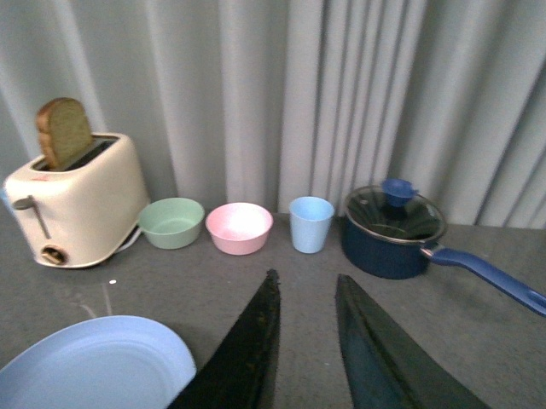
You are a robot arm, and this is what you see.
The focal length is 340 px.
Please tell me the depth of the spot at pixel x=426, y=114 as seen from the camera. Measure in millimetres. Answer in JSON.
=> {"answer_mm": 587}
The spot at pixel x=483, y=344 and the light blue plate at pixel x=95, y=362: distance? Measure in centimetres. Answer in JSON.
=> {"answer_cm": 50.0}
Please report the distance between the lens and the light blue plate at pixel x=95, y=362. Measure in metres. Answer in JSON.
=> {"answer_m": 0.401}
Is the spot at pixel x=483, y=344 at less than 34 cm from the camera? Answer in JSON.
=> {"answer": false}
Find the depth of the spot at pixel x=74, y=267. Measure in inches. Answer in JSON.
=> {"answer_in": 20.9}
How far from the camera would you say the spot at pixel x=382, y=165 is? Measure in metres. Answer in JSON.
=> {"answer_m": 0.634}
